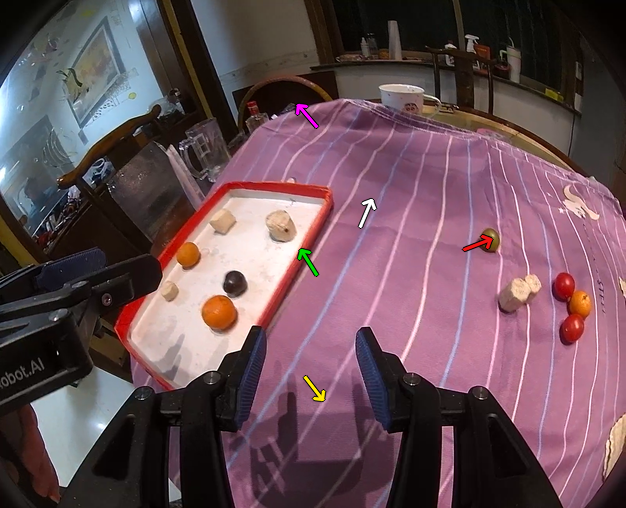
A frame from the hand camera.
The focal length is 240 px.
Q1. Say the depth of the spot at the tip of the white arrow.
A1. about 31.1 cm

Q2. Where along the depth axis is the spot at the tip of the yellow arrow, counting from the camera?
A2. about 18.0 cm

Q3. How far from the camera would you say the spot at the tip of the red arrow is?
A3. about 21.7 cm

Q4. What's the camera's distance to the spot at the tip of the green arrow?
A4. about 25.2 cm

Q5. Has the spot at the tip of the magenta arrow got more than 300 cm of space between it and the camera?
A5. no

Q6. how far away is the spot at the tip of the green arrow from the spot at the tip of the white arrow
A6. about 13.3 cm

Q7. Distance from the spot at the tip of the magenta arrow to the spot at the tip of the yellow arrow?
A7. about 176.5 cm

